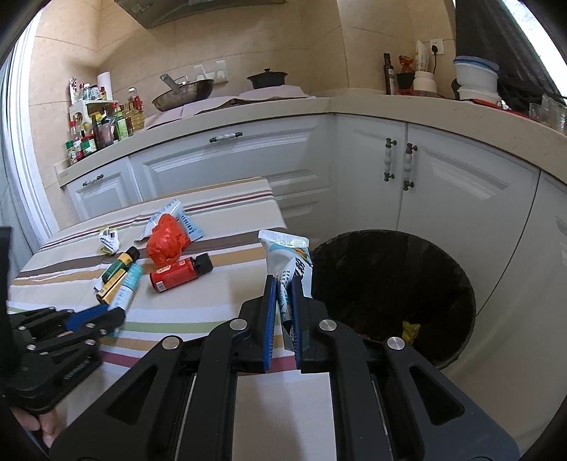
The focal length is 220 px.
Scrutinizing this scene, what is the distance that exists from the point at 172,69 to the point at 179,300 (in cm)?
136.2

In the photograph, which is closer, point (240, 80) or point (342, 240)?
point (342, 240)

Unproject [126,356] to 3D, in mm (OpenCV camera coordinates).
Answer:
(-141, 114, 132)

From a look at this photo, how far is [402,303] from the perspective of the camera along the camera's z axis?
1.197 ft

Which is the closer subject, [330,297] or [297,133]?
[330,297]

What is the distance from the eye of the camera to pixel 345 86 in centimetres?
77.8

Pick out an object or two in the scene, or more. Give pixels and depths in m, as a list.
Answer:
- pouch (284,252): 0.150 m
- bin (443,270): 0.294 m

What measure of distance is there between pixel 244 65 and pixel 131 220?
3.706 feet

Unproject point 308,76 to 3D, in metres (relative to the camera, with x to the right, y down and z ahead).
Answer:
(0.147, -0.935, 1.105)

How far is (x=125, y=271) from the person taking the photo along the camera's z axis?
0.209 metres

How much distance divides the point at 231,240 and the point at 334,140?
698mm

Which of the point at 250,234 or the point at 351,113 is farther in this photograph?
the point at 351,113

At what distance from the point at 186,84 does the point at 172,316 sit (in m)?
0.941

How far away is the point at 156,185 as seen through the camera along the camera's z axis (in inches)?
28.88

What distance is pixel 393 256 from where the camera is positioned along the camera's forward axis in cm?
36.8

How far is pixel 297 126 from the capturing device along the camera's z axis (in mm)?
751

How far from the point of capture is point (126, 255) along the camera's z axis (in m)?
0.236

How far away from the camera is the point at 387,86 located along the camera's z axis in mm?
740
